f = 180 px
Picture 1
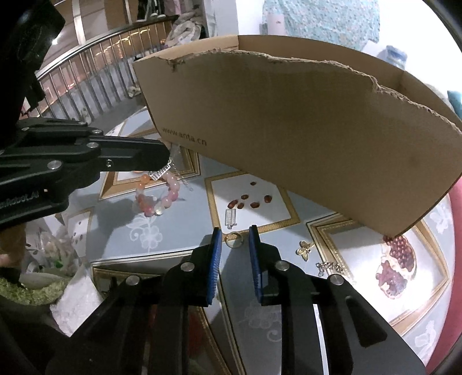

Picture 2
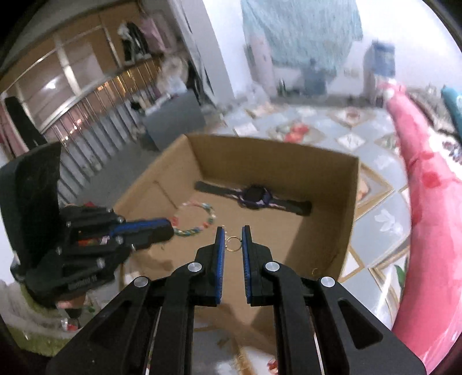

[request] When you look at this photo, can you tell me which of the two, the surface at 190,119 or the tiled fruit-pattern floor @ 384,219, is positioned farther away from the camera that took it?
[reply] surface at 190,119
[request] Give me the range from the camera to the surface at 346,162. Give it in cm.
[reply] 16.7
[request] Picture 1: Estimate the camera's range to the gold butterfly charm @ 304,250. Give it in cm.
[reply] 10.6
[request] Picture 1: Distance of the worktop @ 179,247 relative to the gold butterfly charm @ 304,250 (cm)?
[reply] 8.4
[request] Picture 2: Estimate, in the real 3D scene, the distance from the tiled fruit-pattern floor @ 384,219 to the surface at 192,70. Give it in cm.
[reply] 187.5
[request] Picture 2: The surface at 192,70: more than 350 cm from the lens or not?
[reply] No.
